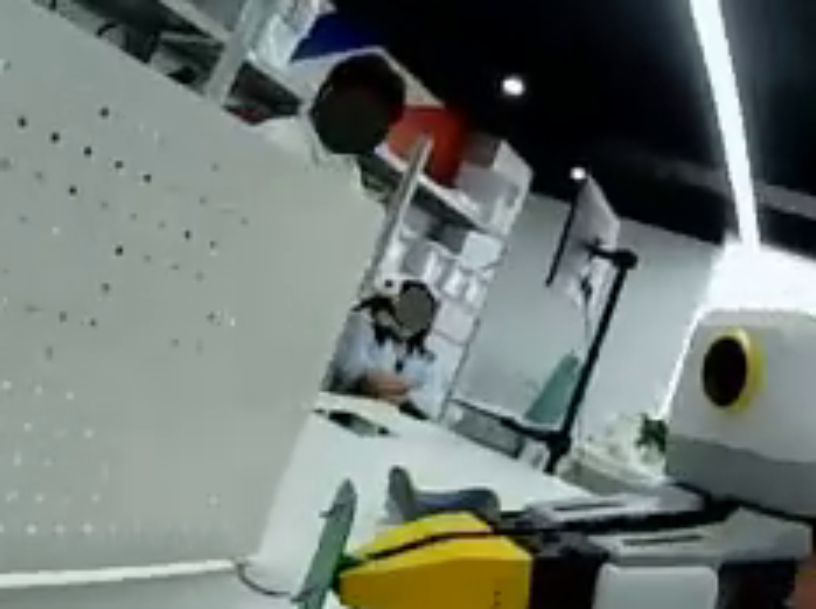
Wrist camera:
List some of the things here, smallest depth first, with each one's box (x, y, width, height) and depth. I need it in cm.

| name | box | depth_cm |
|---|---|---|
| green chair | [455, 354, 126, 104] | 228.8 |
| white box | [455, 133, 77, 105] | 522.6 |

